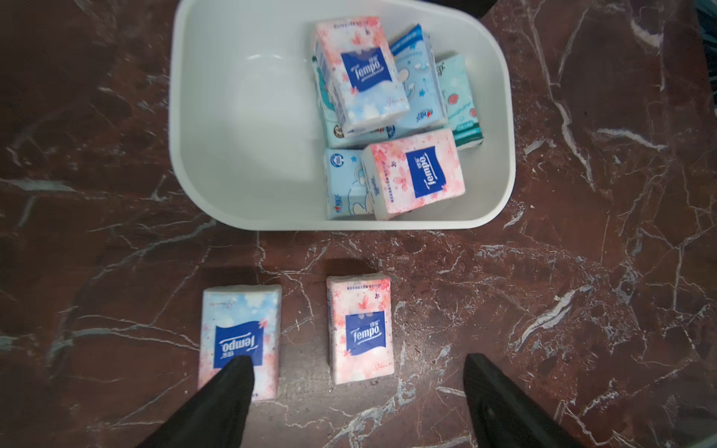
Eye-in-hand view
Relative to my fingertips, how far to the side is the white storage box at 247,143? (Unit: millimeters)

94 millimeters to the left

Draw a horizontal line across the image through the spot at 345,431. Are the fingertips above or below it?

above

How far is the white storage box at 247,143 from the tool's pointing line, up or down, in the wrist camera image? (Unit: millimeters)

47 millimeters up

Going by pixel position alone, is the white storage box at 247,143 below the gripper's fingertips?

no

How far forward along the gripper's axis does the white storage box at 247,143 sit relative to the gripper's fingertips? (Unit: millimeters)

158 millimeters

